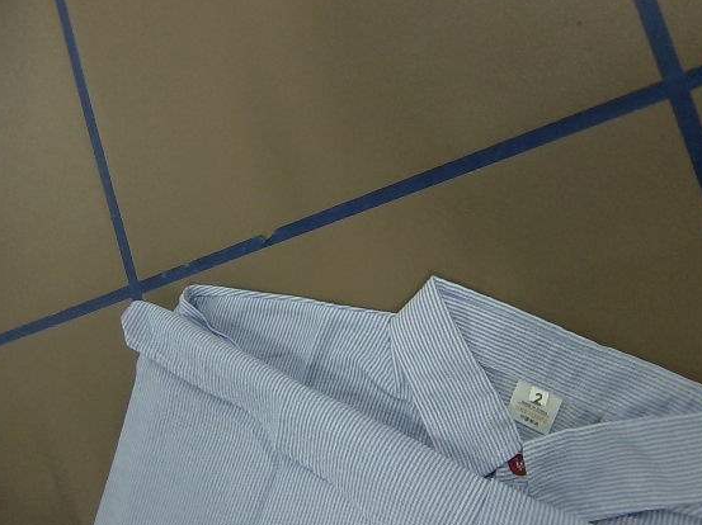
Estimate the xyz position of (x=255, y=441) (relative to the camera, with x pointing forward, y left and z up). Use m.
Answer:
(0.410, 0.066, -0.124)

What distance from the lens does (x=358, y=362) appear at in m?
0.374

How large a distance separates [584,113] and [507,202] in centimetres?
6.3

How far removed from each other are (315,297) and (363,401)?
74 millimetres

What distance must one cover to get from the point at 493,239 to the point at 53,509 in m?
0.430

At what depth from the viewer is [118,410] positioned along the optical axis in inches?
18.31

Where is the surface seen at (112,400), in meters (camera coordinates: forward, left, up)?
(0.467, 0.188, -0.109)

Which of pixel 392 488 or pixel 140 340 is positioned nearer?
pixel 392 488

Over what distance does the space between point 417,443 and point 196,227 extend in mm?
216

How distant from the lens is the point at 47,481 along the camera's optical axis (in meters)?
0.502

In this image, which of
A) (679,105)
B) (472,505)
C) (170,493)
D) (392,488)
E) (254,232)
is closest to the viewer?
(679,105)

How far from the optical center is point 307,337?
1.271 ft

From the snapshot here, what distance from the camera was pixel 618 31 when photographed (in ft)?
1.021

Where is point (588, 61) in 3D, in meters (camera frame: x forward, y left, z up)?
(0.318, -0.130, 0.110)

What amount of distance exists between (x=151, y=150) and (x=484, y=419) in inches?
12.03

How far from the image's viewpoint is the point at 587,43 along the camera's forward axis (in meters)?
0.318

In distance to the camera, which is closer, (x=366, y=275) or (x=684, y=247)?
(x=684, y=247)

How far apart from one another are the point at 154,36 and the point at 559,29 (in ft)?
0.959

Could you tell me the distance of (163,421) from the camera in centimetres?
44.3

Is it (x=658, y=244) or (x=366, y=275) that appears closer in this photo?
(x=658, y=244)

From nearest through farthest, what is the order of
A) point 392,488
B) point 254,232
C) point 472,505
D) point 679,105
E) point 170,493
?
1. point 679,105
2. point 472,505
3. point 392,488
4. point 254,232
5. point 170,493

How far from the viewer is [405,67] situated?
14.17 inches

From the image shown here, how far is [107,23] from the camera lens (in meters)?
0.460
